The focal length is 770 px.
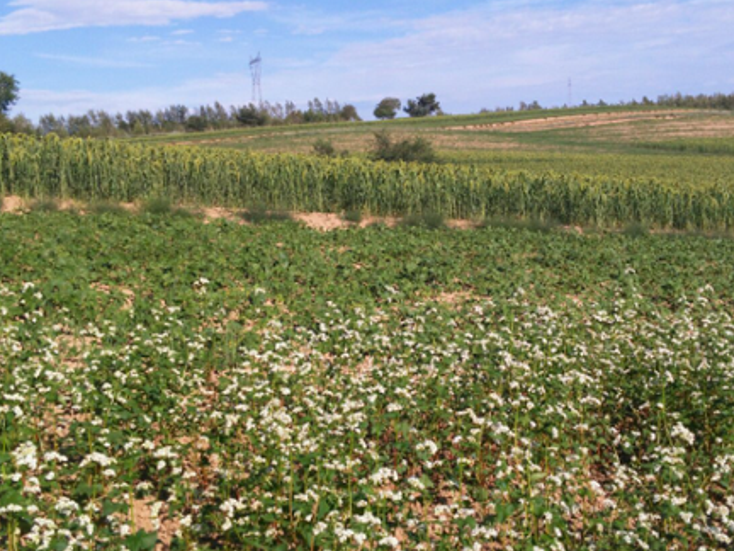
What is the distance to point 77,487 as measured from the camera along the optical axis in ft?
17.0

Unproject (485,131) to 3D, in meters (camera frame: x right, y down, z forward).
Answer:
(11.06, -13.53, 73.40)

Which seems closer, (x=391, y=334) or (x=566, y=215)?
(x=391, y=334)

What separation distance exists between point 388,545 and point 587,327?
623 cm

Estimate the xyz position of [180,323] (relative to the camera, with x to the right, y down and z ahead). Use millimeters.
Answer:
(-2103, 548, 8543)

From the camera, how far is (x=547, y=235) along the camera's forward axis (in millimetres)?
19125

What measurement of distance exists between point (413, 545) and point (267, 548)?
0.93 m

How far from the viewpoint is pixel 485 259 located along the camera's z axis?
15.1 meters

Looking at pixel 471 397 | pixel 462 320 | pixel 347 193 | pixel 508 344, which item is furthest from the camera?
pixel 347 193

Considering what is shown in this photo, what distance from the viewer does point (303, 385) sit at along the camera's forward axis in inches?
296

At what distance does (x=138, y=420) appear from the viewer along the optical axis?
19.9ft

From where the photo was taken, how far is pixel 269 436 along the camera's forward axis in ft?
19.7

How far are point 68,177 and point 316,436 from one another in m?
19.1

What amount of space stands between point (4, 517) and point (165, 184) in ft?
64.4

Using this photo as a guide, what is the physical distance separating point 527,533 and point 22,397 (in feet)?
12.8

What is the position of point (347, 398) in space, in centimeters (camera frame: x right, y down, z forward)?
(-17, 106, 662)

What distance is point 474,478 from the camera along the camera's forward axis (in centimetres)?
663

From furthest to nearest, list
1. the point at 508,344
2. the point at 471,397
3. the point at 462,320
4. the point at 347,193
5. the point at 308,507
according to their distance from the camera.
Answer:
the point at 347,193, the point at 462,320, the point at 508,344, the point at 471,397, the point at 308,507

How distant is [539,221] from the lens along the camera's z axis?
23557 millimetres

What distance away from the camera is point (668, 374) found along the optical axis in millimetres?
7733

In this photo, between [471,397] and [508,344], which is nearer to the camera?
[471,397]

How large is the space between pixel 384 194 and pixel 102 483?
1943cm

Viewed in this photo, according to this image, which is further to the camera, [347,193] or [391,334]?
[347,193]
